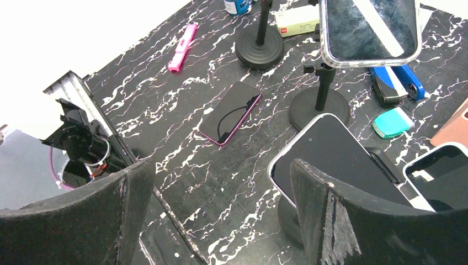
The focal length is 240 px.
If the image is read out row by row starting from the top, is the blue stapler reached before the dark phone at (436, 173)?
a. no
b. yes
b
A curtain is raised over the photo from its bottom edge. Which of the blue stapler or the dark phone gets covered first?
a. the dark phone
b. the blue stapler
a
